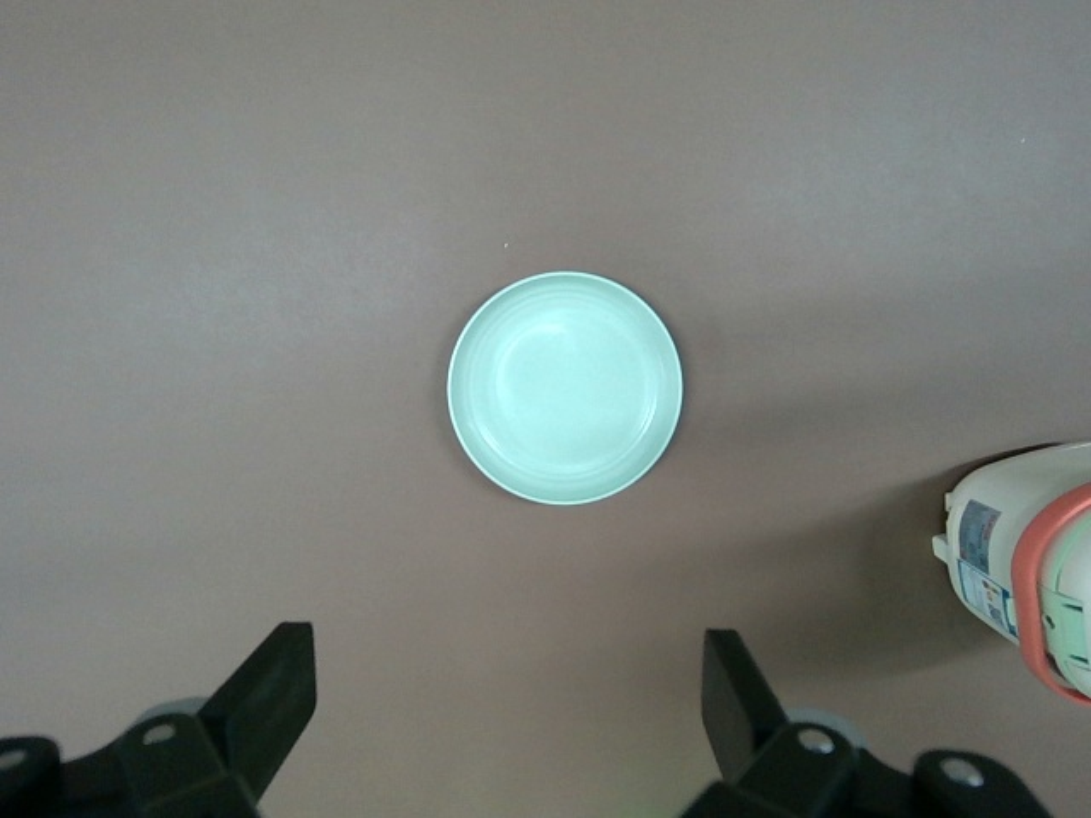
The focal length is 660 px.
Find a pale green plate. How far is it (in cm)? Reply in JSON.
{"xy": [566, 370], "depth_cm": 55.1}
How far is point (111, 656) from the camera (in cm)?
60.2
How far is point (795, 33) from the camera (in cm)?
50.3
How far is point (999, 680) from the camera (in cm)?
58.9
